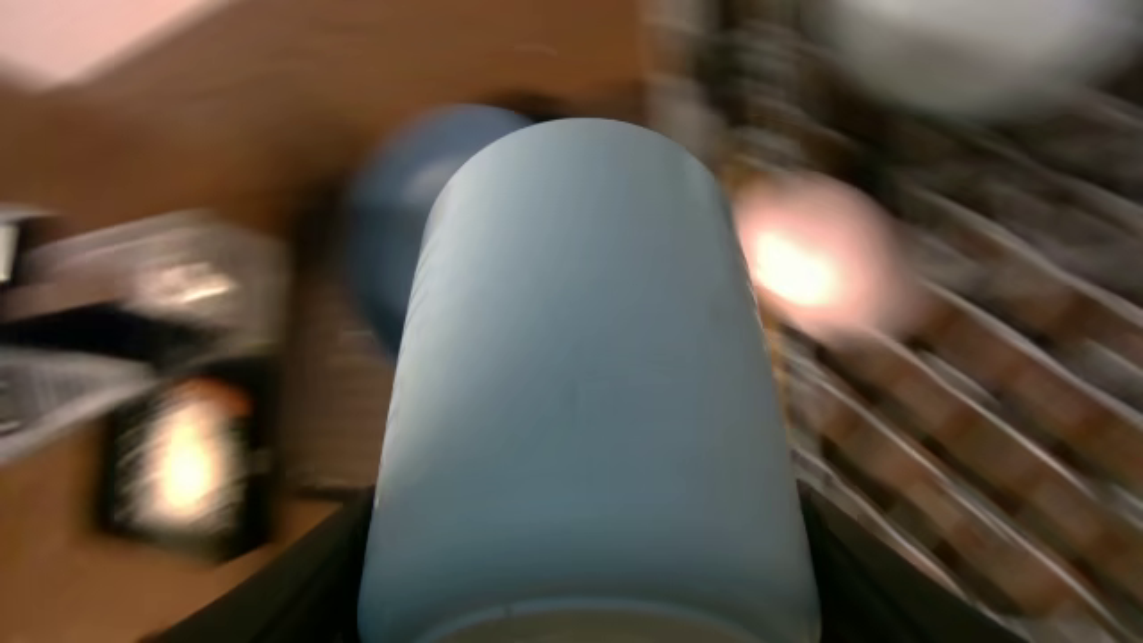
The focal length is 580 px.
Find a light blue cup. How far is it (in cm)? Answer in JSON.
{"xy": [590, 518], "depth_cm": 6.2}
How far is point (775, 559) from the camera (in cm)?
6.7
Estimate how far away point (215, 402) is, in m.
0.598
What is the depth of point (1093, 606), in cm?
26.5
